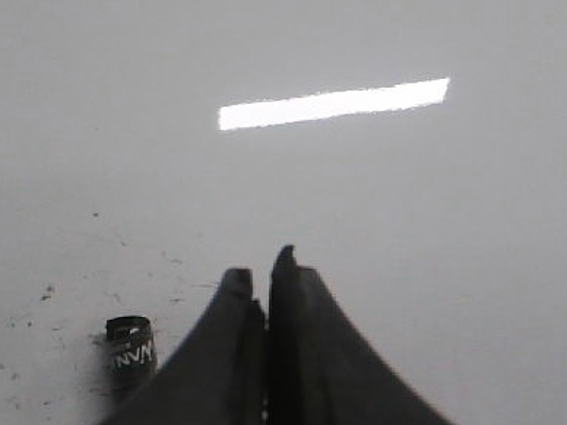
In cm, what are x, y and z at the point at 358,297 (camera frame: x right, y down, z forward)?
(3.8, 4.2, 36.3)

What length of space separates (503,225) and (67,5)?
0.237 metres

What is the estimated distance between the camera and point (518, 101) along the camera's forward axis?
0.360 metres

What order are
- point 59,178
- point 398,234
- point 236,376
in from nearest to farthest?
point 236,376
point 59,178
point 398,234

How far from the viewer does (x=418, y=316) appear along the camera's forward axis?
36.7cm

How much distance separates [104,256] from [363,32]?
0.162 metres

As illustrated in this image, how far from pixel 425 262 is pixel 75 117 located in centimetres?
18.4

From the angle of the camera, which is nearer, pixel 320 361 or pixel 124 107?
pixel 320 361

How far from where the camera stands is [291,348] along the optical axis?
102 mm

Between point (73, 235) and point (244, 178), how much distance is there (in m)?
0.083

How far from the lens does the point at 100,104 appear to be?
1.062 ft

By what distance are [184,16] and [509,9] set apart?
16.1 centimetres

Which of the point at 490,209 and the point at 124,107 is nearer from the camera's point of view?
the point at 124,107

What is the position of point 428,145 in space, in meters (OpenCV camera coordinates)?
(0.072, -0.033, 0.355)

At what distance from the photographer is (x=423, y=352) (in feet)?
1.212

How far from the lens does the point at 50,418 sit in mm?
337

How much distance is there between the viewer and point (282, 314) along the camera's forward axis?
0.376ft

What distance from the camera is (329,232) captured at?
35.2 centimetres

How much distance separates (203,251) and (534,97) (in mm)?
182

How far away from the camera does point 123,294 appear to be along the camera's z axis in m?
0.335

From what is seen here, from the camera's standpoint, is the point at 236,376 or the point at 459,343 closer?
the point at 236,376

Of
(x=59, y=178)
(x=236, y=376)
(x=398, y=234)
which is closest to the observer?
(x=236, y=376)

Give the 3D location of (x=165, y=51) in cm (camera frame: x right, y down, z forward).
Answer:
(-5.4, -7.4, 32.6)
